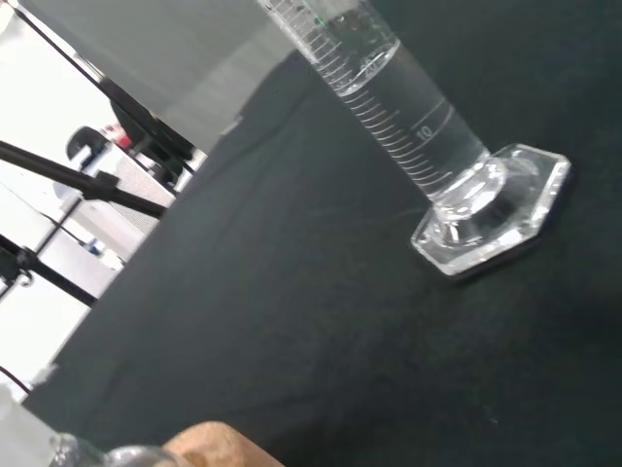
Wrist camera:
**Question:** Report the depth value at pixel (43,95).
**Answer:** I'd say 589.7 cm.

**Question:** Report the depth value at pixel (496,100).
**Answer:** I'd say 28.5 cm.

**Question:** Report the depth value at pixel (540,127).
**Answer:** I'd say 23.8 cm.

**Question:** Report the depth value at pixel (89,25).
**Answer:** I'd say 213.5 cm.

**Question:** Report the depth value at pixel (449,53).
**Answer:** I'd say 38.3 cm.

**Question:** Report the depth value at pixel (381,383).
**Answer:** I'd say 19.6 cm.

